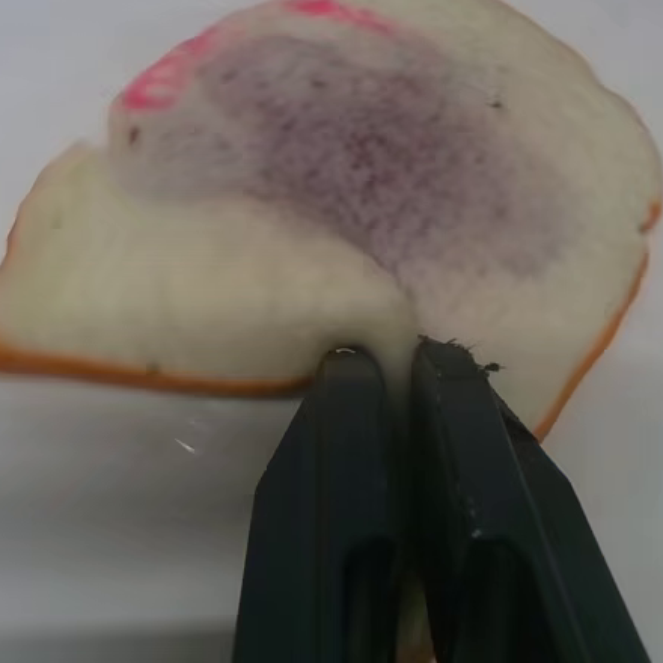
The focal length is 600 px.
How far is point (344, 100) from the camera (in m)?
0.114
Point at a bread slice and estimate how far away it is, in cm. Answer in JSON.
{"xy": [374, 161], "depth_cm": 10.9}
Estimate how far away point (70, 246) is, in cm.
9.3
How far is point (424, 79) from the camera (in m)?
0.120
